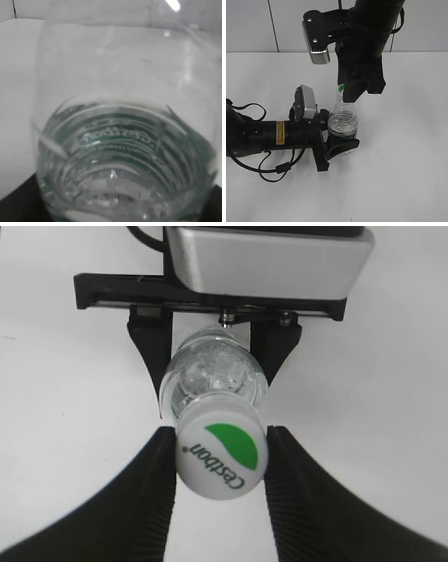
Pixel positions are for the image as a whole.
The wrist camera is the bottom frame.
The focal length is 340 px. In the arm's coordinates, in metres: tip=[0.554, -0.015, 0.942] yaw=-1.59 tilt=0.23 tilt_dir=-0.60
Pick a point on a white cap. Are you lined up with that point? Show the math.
White cap: at (220, 452)
Spot straight below the gripper: (222, 453)
Gap right in the picture ≈ -0.002 m
Gap up in the picture ≈ 0.006 m
Picture right, in the arm's axes = (cos(yaw), sin(yaw)) = (cos(-1.59), sin(-1.59)) = (-0.019, -1.000)
Picture up, in the arm's axes = (-sin(yaw), cos(yaw)) = (1.000, -0.019)
Move = gap right · picture right + gap up · picture up = -0.002 · (-0.019, -1.000) + 0.006 · (1.000, -0.019) = (0.006, 0.002) m
Target = tip + move = (0.554, -0.015) + (0.006, 0.002) = (0.560, -0.013) m
Length of the move = √(0.006² + 0.002²) = 0.006 m
Lined up (within 0.02 m)? 0.006 < 0.02, so yes
